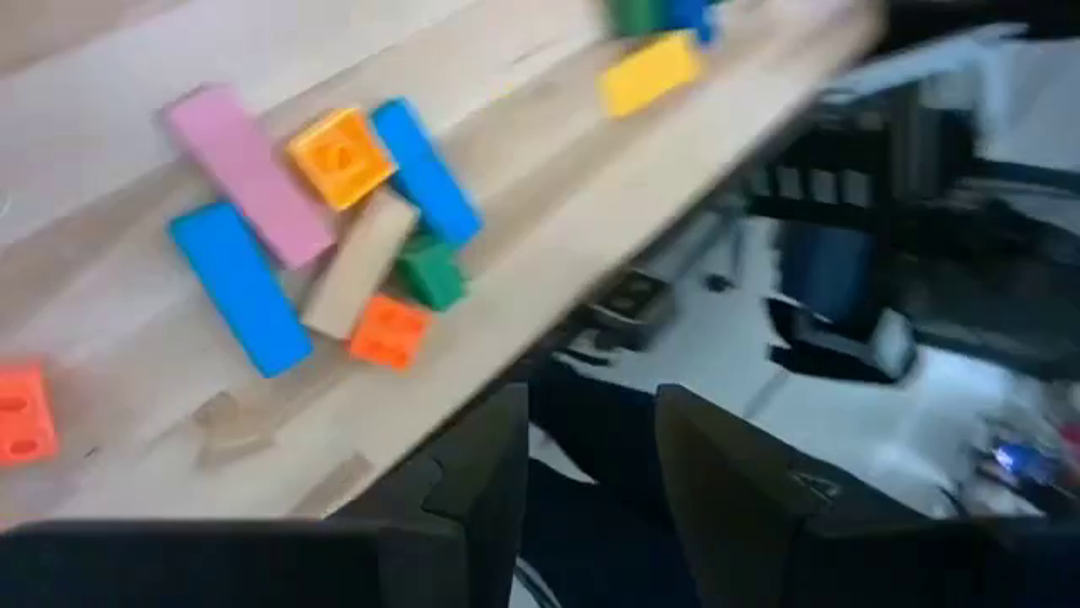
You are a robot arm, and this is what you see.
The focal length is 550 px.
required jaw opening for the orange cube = 3.4 cm
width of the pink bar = 2.6 cm
